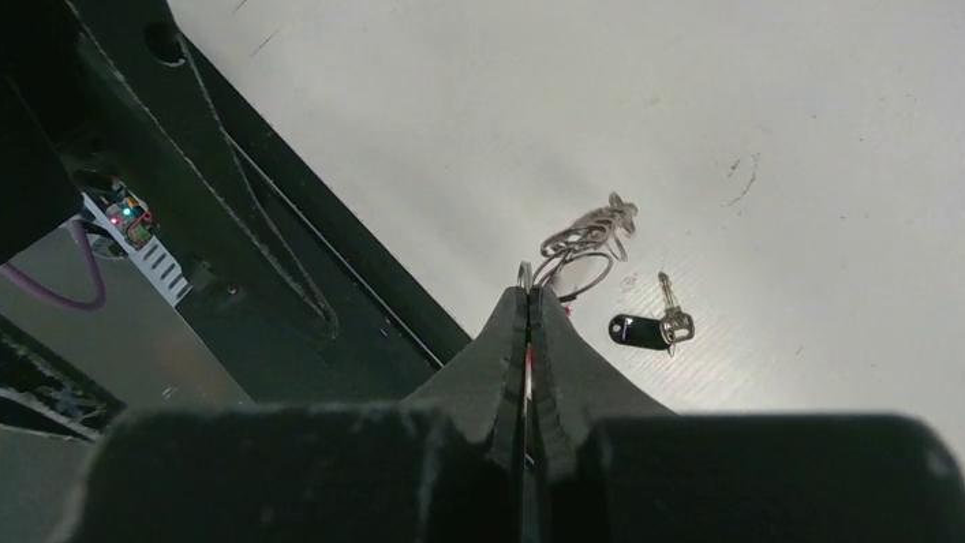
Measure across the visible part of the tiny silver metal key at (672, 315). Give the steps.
True span ≈ 5.1 cm
Edge pixels: (658, 276), (682, 340)
Span in pixels = √((682 - 658)² + (340 - 276)²) = 68 px
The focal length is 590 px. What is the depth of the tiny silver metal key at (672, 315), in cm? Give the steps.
Distance = focal length × true span / span in pixels = 590 × 5.1 / 68 = 44.2 cm
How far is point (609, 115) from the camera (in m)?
0.453
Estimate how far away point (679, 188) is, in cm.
44.5
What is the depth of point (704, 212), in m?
0.442
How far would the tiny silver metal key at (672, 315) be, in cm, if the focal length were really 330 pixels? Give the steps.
Distance = focal length × true span / span in pixels = 330 × 5.1 / 68 = 24.7 cm
